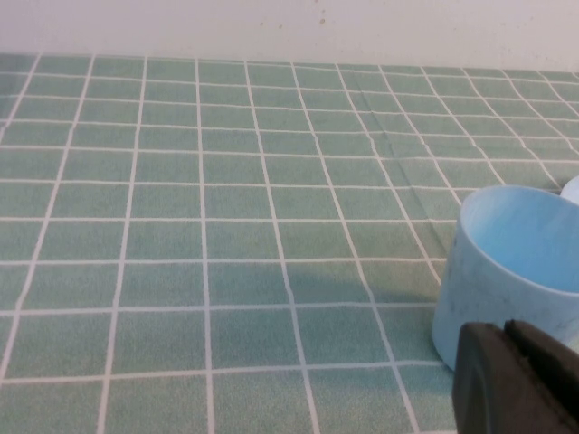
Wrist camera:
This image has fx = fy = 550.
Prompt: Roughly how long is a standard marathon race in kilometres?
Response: About 42 kilometres

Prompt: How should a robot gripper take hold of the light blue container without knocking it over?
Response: Close the gripper gently around its sides and lift it straight up, keeping it level.

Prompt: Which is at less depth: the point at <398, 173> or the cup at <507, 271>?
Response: The cup

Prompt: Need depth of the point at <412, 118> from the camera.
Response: 21.8 inches

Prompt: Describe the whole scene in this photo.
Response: A green tiled surface with pale grout lines fills most of the view, with a plain pale wall behind it. A light blue cup stands on the right, partly cut off by the edge of the photo. A dark gripper part shows in the lower right corner.

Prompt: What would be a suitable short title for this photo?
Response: Blue Cup on Green Tiles

